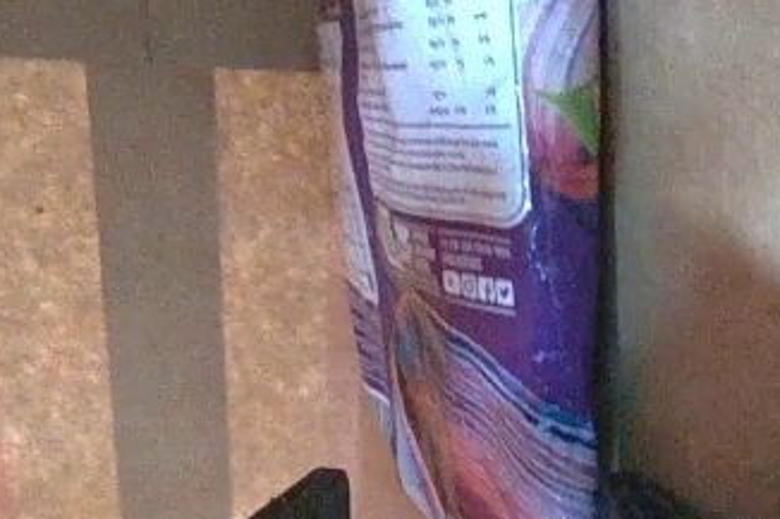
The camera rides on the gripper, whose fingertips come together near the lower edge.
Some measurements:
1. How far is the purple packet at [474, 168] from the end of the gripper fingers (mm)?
52 millimeters
